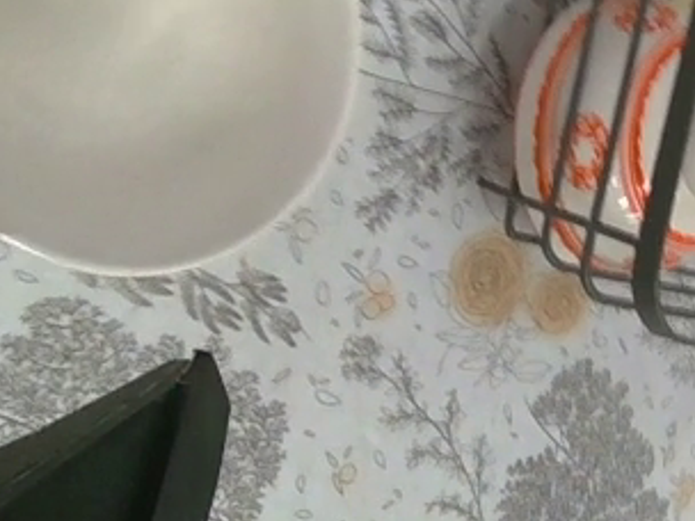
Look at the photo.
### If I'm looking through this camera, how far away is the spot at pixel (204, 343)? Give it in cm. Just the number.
33.6

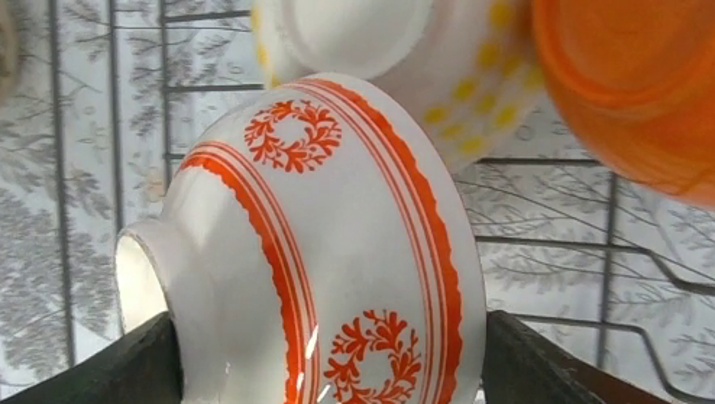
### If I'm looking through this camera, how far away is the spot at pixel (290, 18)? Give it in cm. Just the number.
20.6

